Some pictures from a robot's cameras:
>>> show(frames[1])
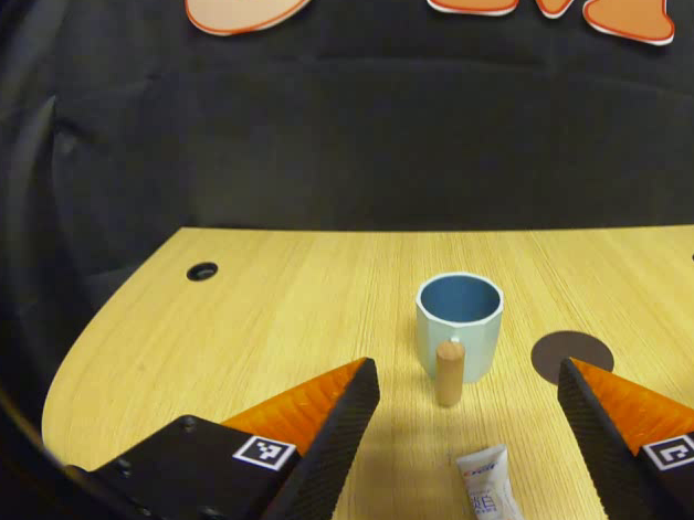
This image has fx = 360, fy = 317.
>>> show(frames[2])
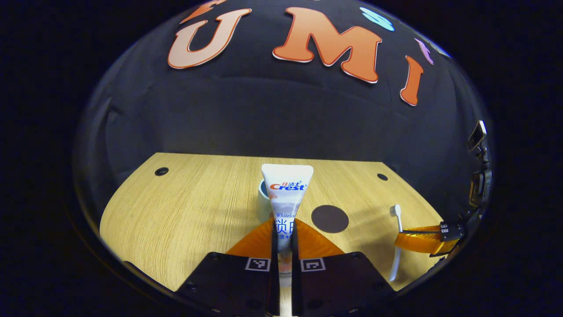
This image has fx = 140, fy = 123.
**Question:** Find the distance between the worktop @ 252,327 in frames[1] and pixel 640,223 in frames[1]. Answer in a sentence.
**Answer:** I'd say 69.9cm.

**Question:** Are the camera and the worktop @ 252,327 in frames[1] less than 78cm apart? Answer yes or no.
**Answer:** Yes.

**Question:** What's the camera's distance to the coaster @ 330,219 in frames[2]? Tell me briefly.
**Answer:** Looks like 32.4cm.

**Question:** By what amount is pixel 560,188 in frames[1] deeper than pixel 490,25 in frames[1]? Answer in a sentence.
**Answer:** That's about 13.4cm.

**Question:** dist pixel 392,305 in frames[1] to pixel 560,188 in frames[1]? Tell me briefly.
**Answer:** Around 37.4cm, point to point.

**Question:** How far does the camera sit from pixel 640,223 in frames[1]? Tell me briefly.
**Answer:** 50.3cm or so.

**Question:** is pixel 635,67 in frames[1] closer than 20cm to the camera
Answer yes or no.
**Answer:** No.

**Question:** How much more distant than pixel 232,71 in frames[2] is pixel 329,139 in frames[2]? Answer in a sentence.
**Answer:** Pixel 329,139 in frames[2] sits 18.4cm further back.

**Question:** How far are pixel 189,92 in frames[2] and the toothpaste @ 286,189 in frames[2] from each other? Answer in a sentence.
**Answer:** It's about 50.2cm.

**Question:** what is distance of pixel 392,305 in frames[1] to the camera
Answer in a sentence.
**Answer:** I'd estimate 43.6cm.

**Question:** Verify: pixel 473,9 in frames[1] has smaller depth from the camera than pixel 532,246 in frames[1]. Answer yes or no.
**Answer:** Yes.

